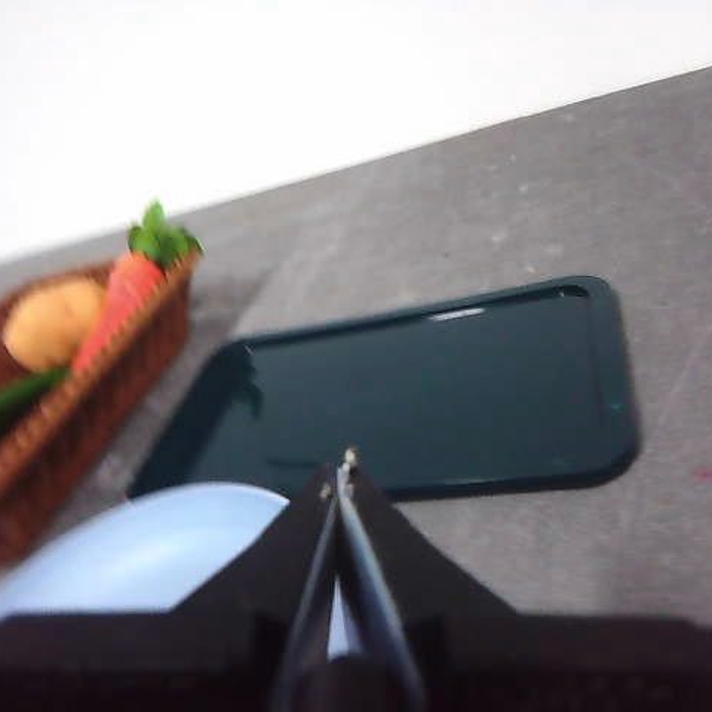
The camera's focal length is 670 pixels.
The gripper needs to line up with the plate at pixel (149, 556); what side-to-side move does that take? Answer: Left by 9.3 cm
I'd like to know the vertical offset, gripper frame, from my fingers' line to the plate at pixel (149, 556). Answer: Down by 13.9 cm
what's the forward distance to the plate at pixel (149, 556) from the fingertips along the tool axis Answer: About 16.6 cm
